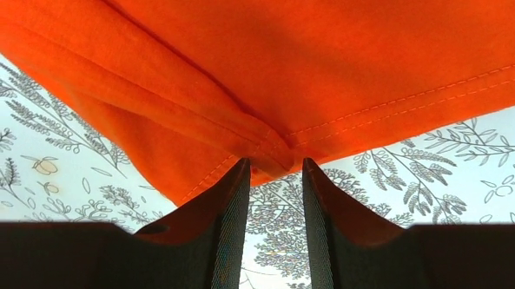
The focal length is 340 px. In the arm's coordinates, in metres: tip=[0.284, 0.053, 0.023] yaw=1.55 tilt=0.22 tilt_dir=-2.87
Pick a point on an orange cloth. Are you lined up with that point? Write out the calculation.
Orange cloth: at (279, 37)
Going straight down, the gripper lands at: (275, 158)
Gap right in the picture ≈ 0.001 m
Gap up in the picture ≈ 0.056 m
Picture right, in the arm's axes = (cos(yaw), sin(yaw)) = (cos(1.55), sin(1.55)) = (0.021, 1.000)
Picture up, in the arm's axes = (-sin(yaw), cos(yaw)) = (-1.000, 0.021)
Move = gap right × picture right + gap up × picture up = 0.001 × (0.021, 1.000) + 0.056 × (-1.000, 0.021) = (-0.056, 0.002) m
Goal = tip + move = (0.284, 0.053) + (-0.056, 0.002) = (0.228, 0.055) m
Length of the move = √((-0.056)² + 0.002²) = 0.056 m
Lined up (within 0.02 m)? 0.056 ≥ 0.02, so no
